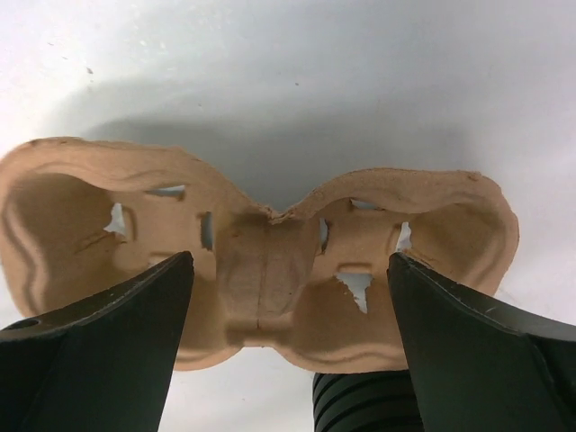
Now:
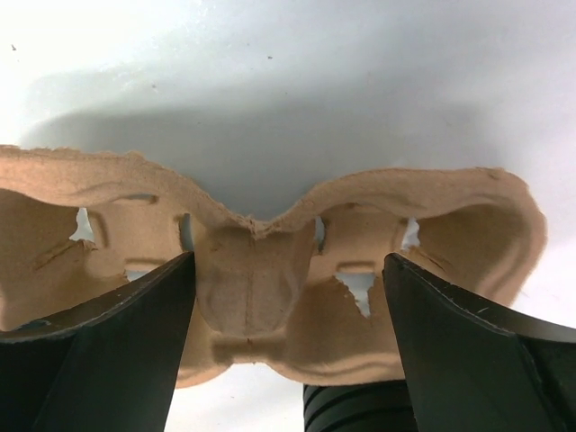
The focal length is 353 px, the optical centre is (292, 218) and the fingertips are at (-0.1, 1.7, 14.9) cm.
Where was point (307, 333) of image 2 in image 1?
[310, 325]
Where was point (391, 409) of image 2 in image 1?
[389, 397]
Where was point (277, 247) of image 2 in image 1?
[289, 234]
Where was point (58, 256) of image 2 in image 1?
[94, 243]
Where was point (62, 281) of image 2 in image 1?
[93, 267]
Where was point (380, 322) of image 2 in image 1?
[376, 317]
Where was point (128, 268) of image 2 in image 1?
[151, 261]
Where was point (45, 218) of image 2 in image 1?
[88, 208]
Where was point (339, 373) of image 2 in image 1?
[339, 362]
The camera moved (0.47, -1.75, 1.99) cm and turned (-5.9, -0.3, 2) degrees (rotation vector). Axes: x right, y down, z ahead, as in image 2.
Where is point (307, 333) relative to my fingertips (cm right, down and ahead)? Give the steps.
Match in image 1: (310, 325)
Lens distortion: small
With the camera's turn undone = (310, 325) rotated by (5.9, 0.3, -2) degrees = (314, 286)
Disparity in y = 286 − 333 = -47 px
Pixels from centre = 286 − 218 = 68 px
Depth = (focal length × move down − pixels from centre × move ahead) ÷ disparity = (353 × (-1.75) − 68 × 1.99) ÷ (-47) = (-617.75 − 135.32) ÷ (-47) = -753.07 ÷ (-47) = 16.0 cm
Right of the camera = (x − centre x) × depth ÷ focal length = (307 − 292) × 16.0 ÷ 353 = 0.7 cm
Down from the camera = (y − centre y) × depth ÷ focal length = (333 − 218) × 16.0 ÷ 353 = 5.2 cm
From the fingertips = (right, down, depth) − fingertips = (0.7, 5.2, 16.0) − (-0.1, 1.7, 14.9) = (0.8, 3.5, 1.1) cm
Between the fingers? no
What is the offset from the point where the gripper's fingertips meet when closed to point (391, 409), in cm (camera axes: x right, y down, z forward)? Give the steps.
Match in image 1: (389, 397)
Lens distortion: small
With the camera's turn undone = (389, 397) rotated by (5.9, 0.3, -2) degrees = (392, 350)
Disparity in y = 350 − 409 = -59 px
Pixels from centre = 350 − 218 = 132 px
Depth = (focal length × move down − pixels from centre × move ahead) ÷ disparity = (353 × (-1.75) − 132 × 1.99) ÷ (-59) = (-617.75 − 262.68) ÷ (-59) = -880.43 ÷ (-59) = 14.9 cm
Right of the camera ≈ 4.3 cm
Down from the camera ≈ 8.2 cm
From the fingertips = (right, down, depth) − fingertips = (4.3, 8.2, 14.9) − (-0.1, 1.7, 14.9) = (4.4, 6.5, 0.0) cm
Between the fingers? no
